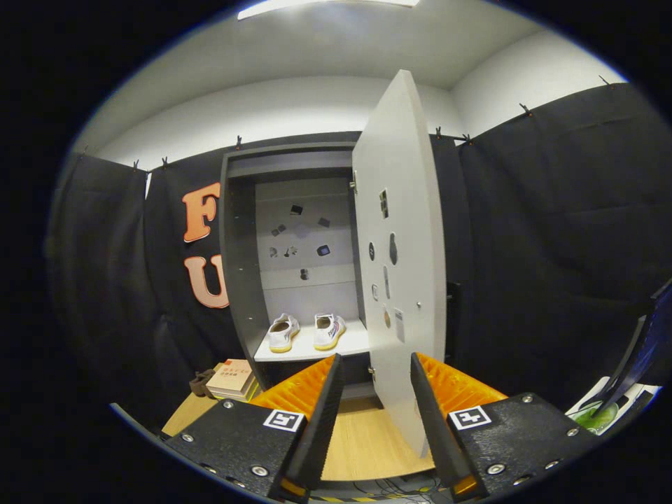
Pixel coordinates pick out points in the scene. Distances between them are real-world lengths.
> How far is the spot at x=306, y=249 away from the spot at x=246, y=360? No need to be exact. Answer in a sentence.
The vector from the spot at x=306, y=249 to the spot at x=246, y=360 has a length of 59 centimetres.
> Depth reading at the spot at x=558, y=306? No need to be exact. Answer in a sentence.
The spot at x=558, y=306 is at a depth of 56 centimetres.
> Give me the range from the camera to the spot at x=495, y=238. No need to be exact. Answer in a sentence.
The spot at x=495, y=238 has a depth from the camera of 93 centimetres.
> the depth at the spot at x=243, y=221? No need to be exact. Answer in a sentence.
The distance between the camera and the spot at x=243, y=221 comes out to 66 centimetres.
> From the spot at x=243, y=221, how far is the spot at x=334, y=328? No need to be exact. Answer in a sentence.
The direct distance between the spot at x=243, y=221 and the spot at x=334, y=328 works out to 46 centimetres.
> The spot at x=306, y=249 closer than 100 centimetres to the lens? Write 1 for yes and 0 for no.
1
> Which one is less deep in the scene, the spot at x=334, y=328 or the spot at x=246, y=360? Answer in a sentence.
Of the two, the spot at x=334, y=328 and the spot at x=246, y=360, the one nearest the camera is the spot at x=334, y=328.
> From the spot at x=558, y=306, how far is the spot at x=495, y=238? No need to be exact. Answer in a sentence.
The spot at x=558, y=306 and the spot at x=495, y=238 are 51 centimetres apart.
